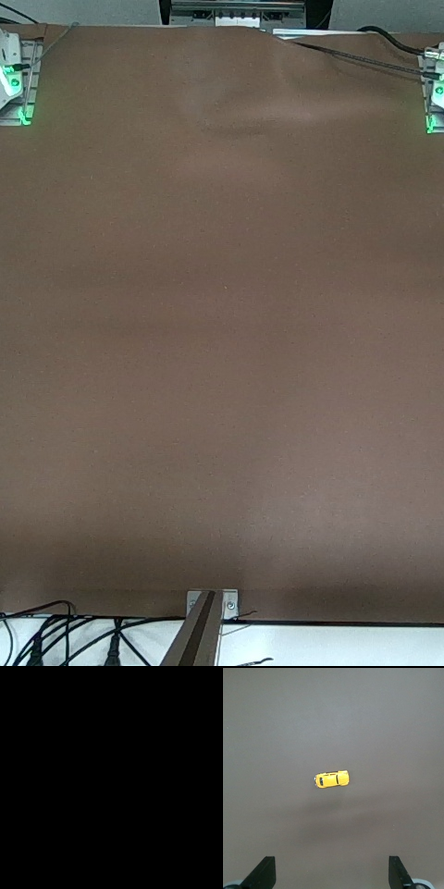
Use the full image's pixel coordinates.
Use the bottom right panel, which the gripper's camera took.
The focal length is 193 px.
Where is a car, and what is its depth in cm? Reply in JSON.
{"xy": [332, 779], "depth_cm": 59.6}
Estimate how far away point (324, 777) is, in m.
0.597
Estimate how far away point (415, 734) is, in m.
0.617
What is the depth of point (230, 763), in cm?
60.3
